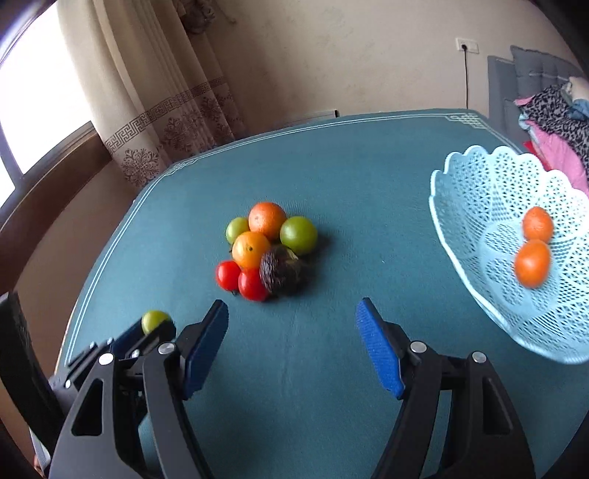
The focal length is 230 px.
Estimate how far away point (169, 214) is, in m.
0.333
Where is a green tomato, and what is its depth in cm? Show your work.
Pixel: (297, 231)
Endpoints: (284, 222), (315, 247)
Span in the image = sqrt((315 - 284)**2 + (247 - 222)**2) = 40 px
Actual span ~ 3.4 cm
Depth = focal length * actual span / span in the image = 230 * 3.4 / 40 = 19.6 cm
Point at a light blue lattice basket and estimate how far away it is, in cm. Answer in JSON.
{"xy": [481, 196], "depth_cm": 16.4}
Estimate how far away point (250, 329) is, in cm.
17.3
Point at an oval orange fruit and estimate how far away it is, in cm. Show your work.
Pixel: (250, 245)
Endpoints: (239, 266), (259, 233)
Span in the image = sqrt((259 - 239)**2 + (266 - 233)**2) = 39 px
Actual span ~ 3.3 cm
Depth = focal length * actual span / span in the image = 230 * 3.3 / 39 = 19.5 cm
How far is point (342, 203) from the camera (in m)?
0.240
